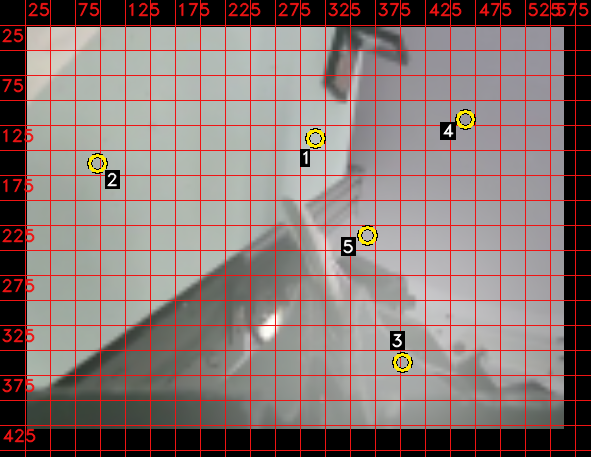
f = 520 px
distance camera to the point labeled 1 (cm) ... 59.9
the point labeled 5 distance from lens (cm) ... 84.8
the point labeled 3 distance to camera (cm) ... 8.6
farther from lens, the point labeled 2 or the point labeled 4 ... point labeled 4
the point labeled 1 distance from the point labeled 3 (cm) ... 52.8
